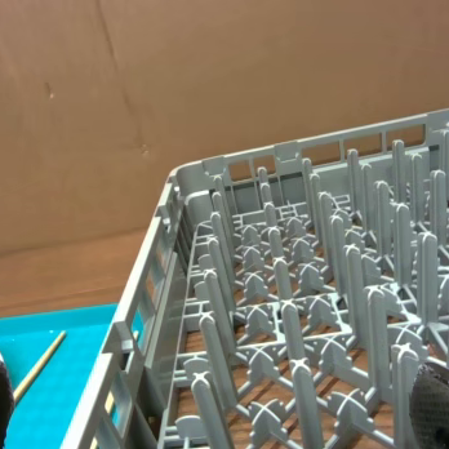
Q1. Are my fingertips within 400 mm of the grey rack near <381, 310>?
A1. yep

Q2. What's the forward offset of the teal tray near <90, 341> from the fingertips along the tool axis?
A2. 265 mm

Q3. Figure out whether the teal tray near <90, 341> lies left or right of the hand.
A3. left

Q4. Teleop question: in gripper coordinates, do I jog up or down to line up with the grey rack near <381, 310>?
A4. down

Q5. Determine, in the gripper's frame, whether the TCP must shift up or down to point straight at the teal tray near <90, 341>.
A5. down

